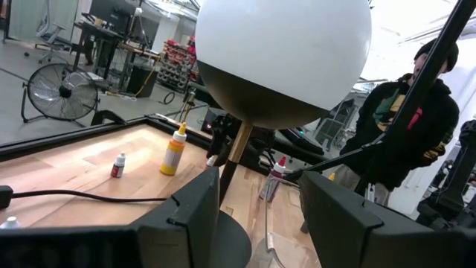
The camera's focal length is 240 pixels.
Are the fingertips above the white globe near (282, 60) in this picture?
No
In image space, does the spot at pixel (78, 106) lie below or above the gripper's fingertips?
Above
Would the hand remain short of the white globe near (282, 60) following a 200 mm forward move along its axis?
no
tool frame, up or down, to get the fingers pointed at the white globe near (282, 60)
Up
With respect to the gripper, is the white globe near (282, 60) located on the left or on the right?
Right!
